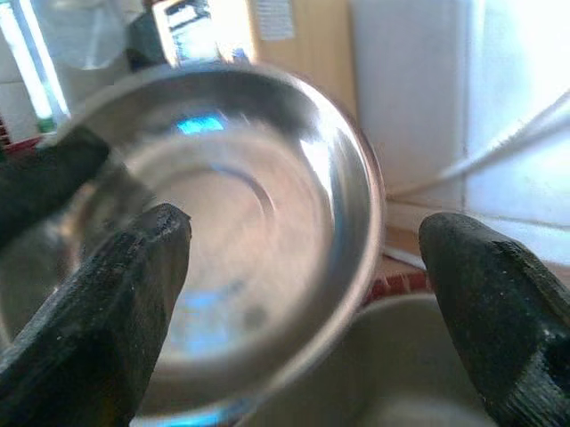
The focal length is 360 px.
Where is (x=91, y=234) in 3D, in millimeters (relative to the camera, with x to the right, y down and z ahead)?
(-99, 14, 181)

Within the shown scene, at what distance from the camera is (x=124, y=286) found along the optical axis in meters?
0.06

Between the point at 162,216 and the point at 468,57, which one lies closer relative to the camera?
the point at 162,216

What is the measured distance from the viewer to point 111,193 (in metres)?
0.19

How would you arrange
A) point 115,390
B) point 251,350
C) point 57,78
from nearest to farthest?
point 115,390 < point 251,350 < point 57,78

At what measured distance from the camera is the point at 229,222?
0.18 meters

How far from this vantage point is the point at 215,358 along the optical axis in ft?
0.47

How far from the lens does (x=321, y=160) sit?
6.65 inches

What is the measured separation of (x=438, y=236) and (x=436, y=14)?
342 millimetres

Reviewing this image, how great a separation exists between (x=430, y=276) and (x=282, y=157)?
0.10m

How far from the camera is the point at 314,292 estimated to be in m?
0.15

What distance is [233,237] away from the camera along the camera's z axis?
0.573 ft

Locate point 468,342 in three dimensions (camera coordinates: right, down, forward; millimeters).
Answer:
(40, 29, 76)

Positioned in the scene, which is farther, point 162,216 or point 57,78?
point 57,78

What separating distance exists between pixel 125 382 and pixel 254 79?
139 mm

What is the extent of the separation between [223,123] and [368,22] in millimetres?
294

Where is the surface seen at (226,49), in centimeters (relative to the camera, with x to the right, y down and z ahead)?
(-5.2, -14.2, 31.6)

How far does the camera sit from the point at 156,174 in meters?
0.19

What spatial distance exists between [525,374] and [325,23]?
1.187 ft

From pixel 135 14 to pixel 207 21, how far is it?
138 mm

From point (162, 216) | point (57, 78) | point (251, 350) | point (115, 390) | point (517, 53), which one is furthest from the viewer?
point (57, 78)

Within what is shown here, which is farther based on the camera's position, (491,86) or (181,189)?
(491,86)

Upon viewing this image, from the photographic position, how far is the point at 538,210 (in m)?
0.34
